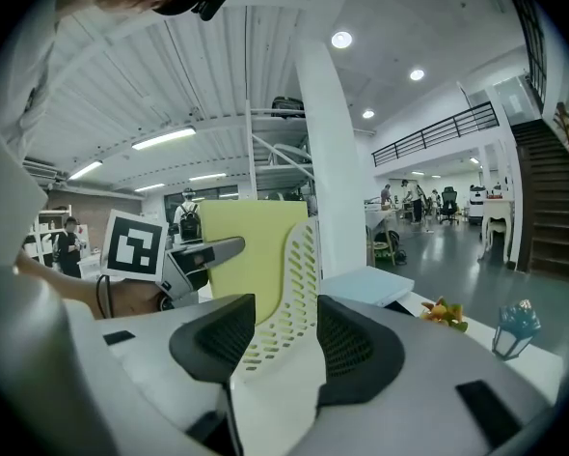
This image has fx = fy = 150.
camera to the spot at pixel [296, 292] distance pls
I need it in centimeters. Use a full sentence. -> The distance between the lens and the spot at pixel [296, 292] is 30.8 centimeters.
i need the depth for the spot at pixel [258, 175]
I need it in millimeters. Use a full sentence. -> From the lens, the spot at pixel [258, 175] is about 1193 millimeters away.
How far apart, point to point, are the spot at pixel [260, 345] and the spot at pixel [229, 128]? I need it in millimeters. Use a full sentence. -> Measured point to point, the spot at pixel [260, 345] and the spot at pixel [229, 128] are 3067 millimeters apart.
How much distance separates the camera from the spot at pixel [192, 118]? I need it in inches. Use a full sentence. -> Measured from the camera, the spot at pixel [192, 118] is 78.3 inches away.
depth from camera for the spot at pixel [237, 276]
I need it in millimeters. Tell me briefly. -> The spot at pixel [237, 276] sits 240 millimeters from the camera.
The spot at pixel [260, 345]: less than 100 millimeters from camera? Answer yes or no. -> No.
